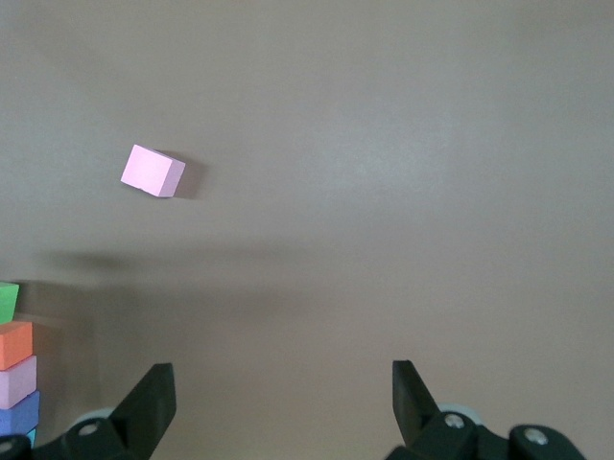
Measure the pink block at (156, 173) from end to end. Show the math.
Real size ≈ 7.6 cm
Endpoints: (128, 162), (177, 182)
Apparent size = √((177 - 128)² + (182 - 162)²) = 53 px
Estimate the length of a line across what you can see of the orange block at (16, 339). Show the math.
Real size ≈ 6.8 cm
Endpoints: (16, 321), (16, 363)
Apparent size = 363 - 321 = 42 px
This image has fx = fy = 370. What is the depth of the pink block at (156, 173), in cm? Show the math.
Depth = focal length · real size / apparent size = 370 · 7.6 / 53 = 53.1 cm
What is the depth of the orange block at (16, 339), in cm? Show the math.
Depth = focal length · real size / apparent size = 370 · 6.8 / 42 = 59.9 cm
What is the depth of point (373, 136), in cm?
59.3
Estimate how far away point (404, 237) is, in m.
0.610
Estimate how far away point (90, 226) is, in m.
0.622
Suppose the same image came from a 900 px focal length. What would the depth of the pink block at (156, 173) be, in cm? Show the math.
Depth = focal length · real size / apparent size = 900 · 7.6 / 53 = 129.1 cm
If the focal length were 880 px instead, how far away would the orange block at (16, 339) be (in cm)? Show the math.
Depth = focal length · real size / apparent size = 880 · 6.8 / 42 = 142.5 cm
